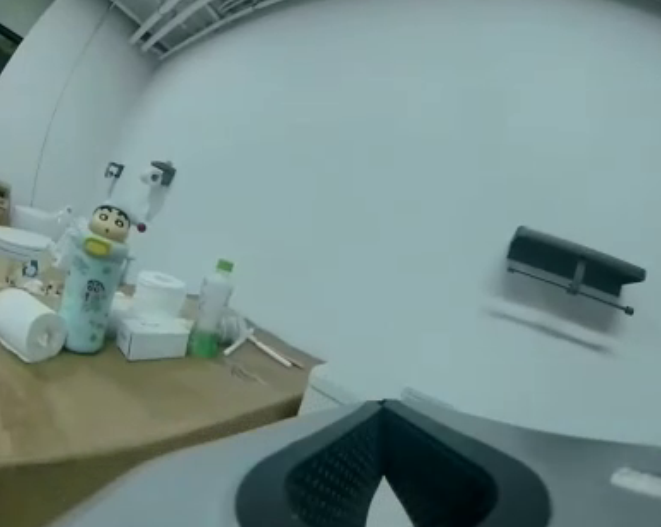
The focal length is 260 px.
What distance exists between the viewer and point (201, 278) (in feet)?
3.236

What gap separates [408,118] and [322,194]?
0.354 meters

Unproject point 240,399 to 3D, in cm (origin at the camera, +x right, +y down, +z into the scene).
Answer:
(-14.4, 20.7, 36.6)

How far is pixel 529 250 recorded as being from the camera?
450 millimetres

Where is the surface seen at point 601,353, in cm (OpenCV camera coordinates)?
(57.6, 19.1, 35.2)

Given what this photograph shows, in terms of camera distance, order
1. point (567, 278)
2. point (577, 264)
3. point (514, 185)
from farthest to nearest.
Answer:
point (514, 185) → point (567, 278) → point (577, 264)

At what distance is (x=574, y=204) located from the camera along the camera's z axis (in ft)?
1.455

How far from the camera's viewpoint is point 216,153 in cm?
117.4

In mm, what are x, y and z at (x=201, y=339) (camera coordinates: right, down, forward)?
(-254, 144, 476)

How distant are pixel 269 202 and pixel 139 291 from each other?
525mm

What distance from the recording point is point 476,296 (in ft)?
1.698

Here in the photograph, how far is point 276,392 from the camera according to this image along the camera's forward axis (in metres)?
0.425

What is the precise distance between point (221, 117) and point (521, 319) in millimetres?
1566

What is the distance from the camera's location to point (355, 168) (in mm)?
758

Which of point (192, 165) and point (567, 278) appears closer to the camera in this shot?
point (567, 278)

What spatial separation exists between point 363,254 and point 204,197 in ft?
2.728

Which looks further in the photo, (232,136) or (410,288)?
(232,136)

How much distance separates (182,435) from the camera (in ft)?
0.789

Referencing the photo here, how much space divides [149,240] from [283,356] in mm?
1155

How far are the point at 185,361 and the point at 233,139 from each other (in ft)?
3.412

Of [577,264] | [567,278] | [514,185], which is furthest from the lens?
[514,185]

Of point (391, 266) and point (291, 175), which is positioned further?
point (291, 175)

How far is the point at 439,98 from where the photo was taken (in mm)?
684
